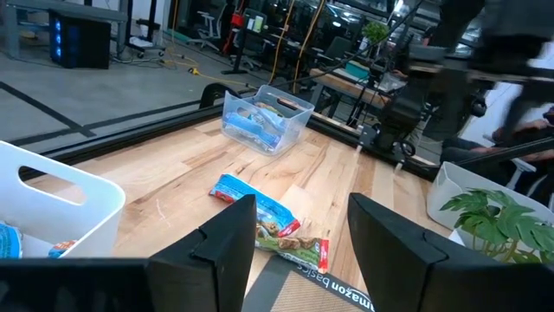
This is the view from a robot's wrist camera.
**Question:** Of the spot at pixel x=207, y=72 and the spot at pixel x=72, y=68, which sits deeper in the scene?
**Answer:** the spot at pixel x=207, y=72

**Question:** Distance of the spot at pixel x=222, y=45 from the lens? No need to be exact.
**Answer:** 5.0 meters

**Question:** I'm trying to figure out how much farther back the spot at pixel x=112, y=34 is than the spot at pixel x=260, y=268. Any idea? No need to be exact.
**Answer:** 3.2 meters

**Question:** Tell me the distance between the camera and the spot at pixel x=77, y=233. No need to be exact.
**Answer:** 0.2 meters

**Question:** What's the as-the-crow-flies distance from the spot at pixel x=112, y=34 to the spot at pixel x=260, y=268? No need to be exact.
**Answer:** 4.2 meters

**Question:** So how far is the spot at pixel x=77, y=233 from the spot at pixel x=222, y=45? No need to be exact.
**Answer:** 5.3 meters

